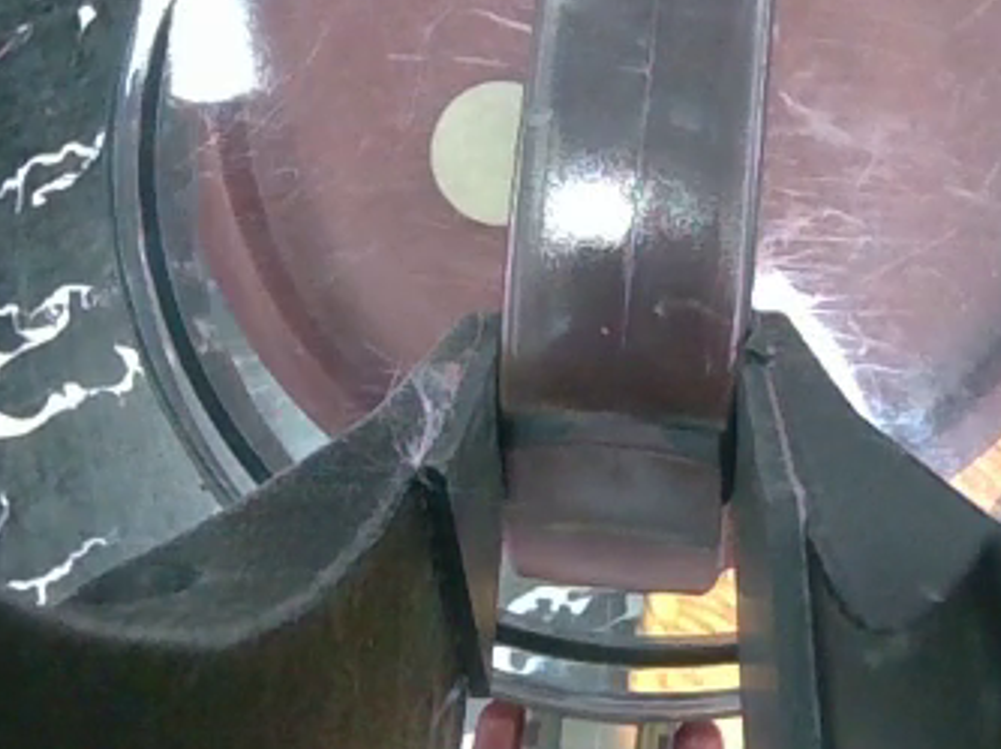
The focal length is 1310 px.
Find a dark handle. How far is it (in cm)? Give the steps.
Position in the image: (650, 31)
Opposite edges: (523, 133), (759, 154)
Apparent span = √((759 − 523)² + (154 − 133)²) = 237 px
True span ≈ 2.4 cm
Distance from the camera = focal length × true span ÷ apparent span = 1310 × 2.4 ÷ 237 = 13.3 cm
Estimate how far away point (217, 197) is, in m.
0.171
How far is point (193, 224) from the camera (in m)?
0.168
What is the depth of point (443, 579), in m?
0.092
